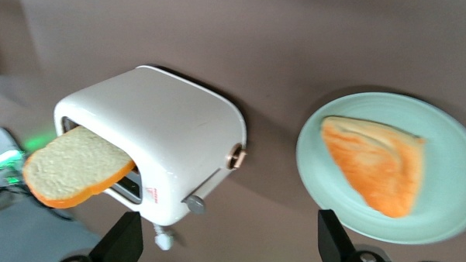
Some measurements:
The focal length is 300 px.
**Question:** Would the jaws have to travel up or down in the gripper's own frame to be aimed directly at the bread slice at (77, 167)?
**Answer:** down

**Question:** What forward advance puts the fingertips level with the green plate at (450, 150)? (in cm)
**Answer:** 15.2 centimeters

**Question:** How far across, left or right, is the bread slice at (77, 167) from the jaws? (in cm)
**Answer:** 19.1 centimeters to the left

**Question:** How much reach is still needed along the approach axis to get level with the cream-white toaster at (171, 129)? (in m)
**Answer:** 0.197 meters

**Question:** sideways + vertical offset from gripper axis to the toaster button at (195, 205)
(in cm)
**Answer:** 5.4 centimeters to the left and 8.2 centimeters down

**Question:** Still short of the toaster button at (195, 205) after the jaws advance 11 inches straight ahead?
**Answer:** no

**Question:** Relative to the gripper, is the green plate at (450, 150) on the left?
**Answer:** no

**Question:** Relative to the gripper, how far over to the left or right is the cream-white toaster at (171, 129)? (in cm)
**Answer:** 8.5 centimeters to the left

